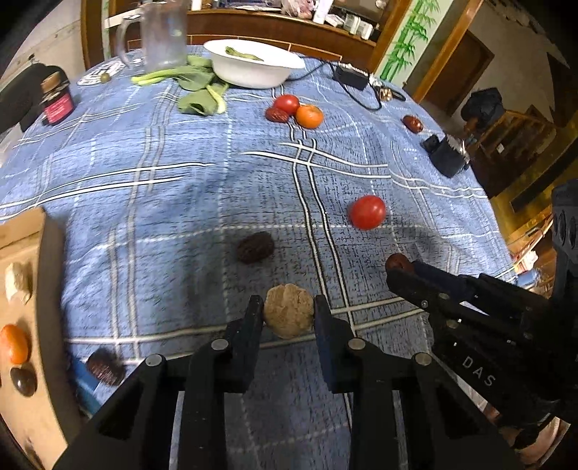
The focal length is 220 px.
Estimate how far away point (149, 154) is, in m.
0.17
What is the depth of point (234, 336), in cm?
8.4
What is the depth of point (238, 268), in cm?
14.9
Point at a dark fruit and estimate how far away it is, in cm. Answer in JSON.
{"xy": [253, 248], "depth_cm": 14.7}
